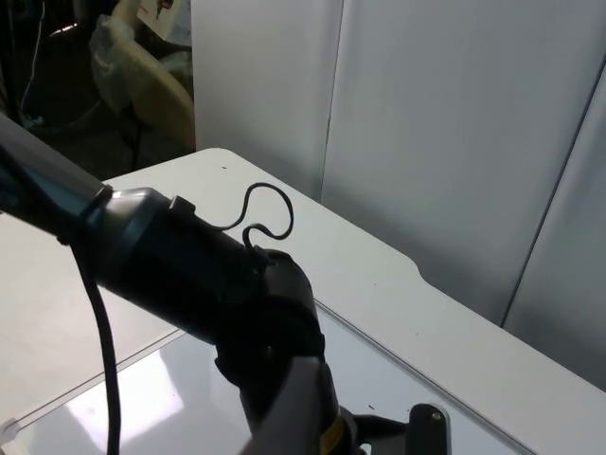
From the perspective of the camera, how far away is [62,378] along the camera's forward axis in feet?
2.102

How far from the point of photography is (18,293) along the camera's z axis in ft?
2.444

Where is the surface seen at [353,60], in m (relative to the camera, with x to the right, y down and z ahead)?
(0.079, -0.282, 0.888)

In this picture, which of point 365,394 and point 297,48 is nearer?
point 365,394

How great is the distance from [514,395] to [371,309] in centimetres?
20.5

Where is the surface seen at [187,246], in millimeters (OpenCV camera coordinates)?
(-53, 1, 267)

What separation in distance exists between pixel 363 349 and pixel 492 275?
254 mm

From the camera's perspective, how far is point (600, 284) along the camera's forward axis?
0.728 m

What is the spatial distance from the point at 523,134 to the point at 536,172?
0.051m

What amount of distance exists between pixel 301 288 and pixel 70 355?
1.521 feet

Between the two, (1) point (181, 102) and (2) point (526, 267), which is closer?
(2) point (526, 267)

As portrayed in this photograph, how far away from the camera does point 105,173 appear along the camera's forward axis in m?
2.388

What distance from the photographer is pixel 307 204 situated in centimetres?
99.3

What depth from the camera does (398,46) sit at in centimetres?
82.2

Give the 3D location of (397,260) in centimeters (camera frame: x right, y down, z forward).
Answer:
(14.6, 2.4, 88.6)

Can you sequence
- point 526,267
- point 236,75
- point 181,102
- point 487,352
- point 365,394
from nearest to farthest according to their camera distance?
point 365,394 < point 487,352 < point 526,267 < point 236,75 < point 181,102

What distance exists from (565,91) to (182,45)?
1545 millimetres

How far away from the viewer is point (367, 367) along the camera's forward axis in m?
0.690

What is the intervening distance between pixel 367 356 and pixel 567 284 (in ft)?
0.936

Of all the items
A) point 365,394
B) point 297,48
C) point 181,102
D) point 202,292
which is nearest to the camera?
point 202,292

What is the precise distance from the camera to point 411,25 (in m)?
0.794

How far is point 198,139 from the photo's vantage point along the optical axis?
4.207 ft

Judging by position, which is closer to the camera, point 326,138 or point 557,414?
point 557,414
